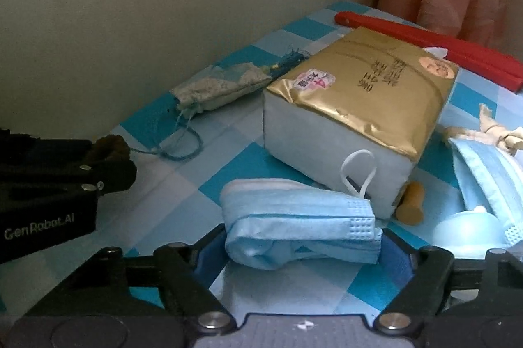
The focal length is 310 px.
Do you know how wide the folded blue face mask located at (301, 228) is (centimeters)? Roughly 3.7 centimeters
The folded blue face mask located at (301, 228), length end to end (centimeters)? Roughly 6.7 centimeters
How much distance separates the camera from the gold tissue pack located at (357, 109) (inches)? Roughly 6.2 inches
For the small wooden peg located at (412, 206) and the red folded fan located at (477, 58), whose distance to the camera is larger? The red folded fan
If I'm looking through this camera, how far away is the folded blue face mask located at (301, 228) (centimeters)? Roughly 12.7 centimeters
